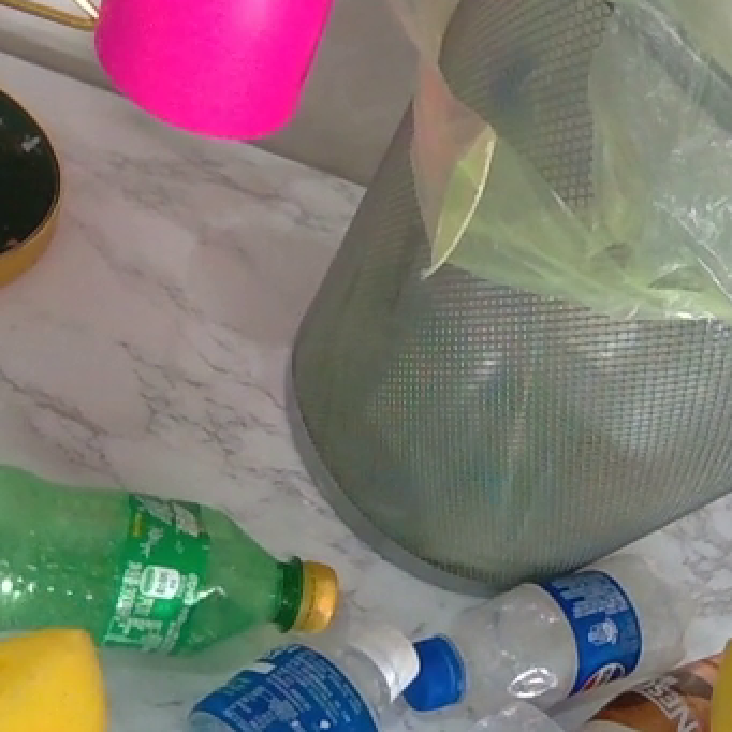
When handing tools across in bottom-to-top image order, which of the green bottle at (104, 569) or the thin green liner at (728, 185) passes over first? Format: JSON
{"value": "the green bottle"}

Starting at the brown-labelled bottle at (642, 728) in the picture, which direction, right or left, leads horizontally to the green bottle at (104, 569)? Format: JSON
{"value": "left"}

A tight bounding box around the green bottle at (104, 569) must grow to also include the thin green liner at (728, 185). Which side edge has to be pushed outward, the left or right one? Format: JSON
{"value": "right"}

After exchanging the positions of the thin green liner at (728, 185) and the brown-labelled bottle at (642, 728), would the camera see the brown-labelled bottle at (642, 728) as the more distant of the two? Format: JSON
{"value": "no"}

